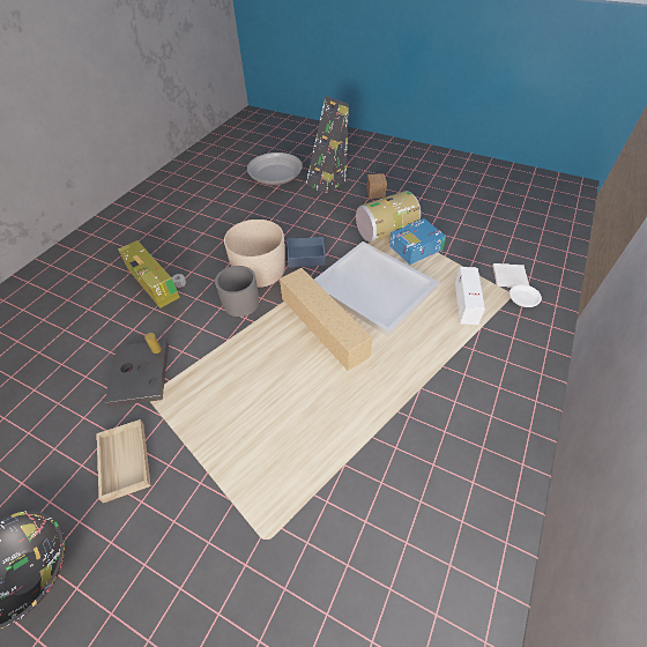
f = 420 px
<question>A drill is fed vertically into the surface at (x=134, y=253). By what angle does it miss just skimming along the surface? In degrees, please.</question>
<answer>90°.</answer>
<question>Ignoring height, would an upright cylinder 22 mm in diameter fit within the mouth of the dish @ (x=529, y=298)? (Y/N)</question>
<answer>Y.</answer>
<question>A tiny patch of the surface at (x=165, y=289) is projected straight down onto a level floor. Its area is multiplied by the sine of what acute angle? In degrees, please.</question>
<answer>0°.</answer>
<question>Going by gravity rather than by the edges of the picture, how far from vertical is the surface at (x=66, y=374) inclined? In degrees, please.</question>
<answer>90°.</answer>
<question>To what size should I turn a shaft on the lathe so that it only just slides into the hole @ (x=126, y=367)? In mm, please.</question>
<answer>18 mm.</answer>
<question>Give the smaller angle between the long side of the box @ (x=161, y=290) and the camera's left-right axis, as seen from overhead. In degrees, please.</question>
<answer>49°.</answer>
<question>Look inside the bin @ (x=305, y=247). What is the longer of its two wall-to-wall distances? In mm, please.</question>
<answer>66 mm.</answer>
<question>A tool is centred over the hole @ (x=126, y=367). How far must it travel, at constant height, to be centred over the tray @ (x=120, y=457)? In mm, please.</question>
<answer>145 mm.</answer>
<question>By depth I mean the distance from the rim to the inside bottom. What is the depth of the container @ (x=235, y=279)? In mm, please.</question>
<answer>55 mm.</answer>
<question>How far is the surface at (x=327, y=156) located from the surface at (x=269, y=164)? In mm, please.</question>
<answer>182 mm.</answer>
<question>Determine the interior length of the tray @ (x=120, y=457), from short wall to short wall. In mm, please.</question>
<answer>87 mm.</answer>
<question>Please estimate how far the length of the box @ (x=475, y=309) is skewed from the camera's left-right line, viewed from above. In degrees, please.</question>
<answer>84°.</answer>
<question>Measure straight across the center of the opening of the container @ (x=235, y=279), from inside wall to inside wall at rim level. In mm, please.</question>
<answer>59 mm.</answer>
